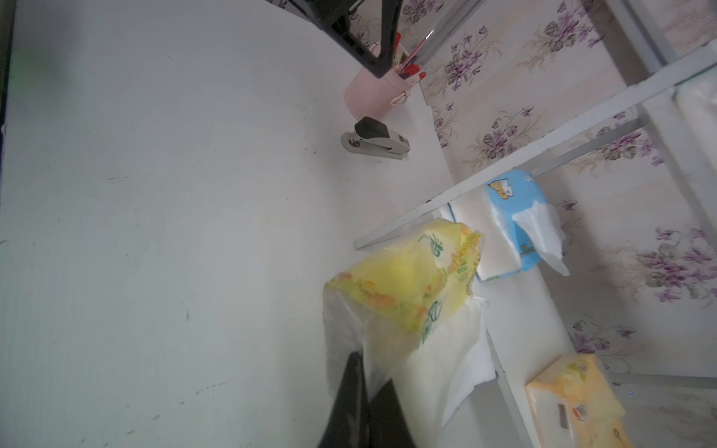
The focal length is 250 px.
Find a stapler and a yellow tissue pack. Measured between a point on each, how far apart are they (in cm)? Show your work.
Stapler: at (374, 140), depth ≈ 46.1 cm
Yellow tissue pack: at (576, 408), depth ≈ 24.7 cm
Offset in the image plane ≈ 36.3 cm
Depth offset = 46.1 − 24.7 = 21.4 cm
Straight-line distance = √(offset in the image plane² + depth offset²) = √(36.3² + 21.4²) = 42.1 cm
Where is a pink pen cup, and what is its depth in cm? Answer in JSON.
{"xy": [372, 95], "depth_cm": 46.5}
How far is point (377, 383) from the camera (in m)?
0.076
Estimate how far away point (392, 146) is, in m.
0.500
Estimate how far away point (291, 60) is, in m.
0.450
